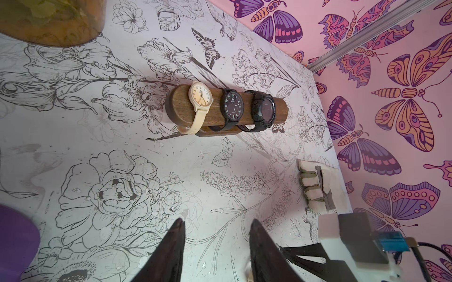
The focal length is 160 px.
In the left-right direction, the stand near 182,105 is displaced from the claw by 4.4 cm left.
Looking down the gripper's axis, the fingertips are behind the stand near 182,105 by 12.4 cm.
